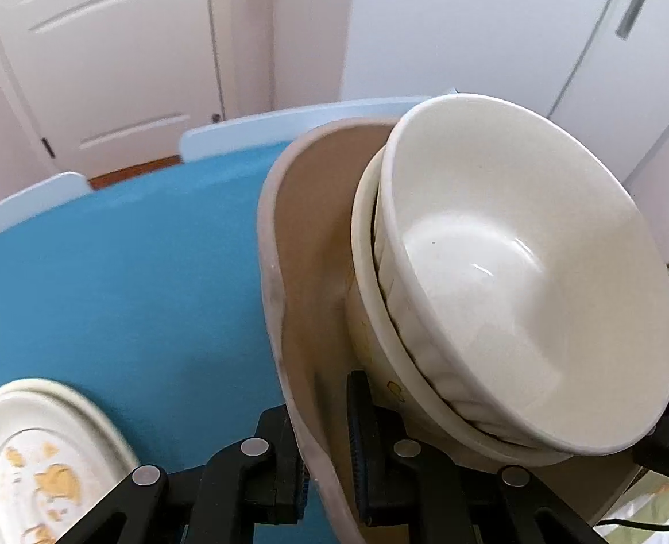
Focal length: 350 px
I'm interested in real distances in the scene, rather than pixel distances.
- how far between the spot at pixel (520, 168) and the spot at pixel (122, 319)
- 27.7 centimetres
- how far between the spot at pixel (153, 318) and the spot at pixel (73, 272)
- 10.3 centimetres
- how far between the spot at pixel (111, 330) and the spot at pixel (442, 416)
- 25.0 centimetres
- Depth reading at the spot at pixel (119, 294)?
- 24.7 centimetres
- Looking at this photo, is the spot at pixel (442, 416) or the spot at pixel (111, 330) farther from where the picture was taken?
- the spot at pixel (111, 330)
